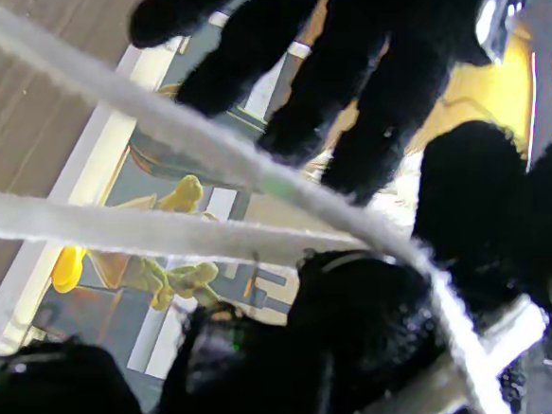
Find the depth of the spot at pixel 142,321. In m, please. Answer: Close to 0.488 meters.
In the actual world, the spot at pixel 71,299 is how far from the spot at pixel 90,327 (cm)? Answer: I get 3.3 centimeters.
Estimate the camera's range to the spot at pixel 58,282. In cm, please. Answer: The spot at pixel 58,282 sits about 48.3 centimeters away.
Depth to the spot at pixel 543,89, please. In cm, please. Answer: Around 74.9 centimeters.
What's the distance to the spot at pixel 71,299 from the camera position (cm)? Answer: That's 48.1 centimeters.
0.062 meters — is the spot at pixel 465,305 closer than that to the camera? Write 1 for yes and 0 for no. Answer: 0
